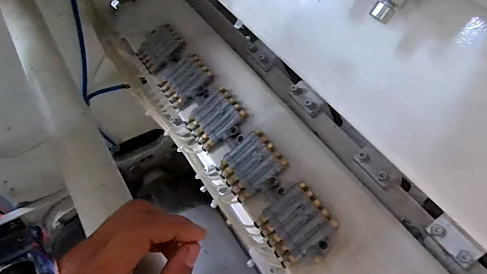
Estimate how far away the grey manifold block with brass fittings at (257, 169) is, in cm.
50.7
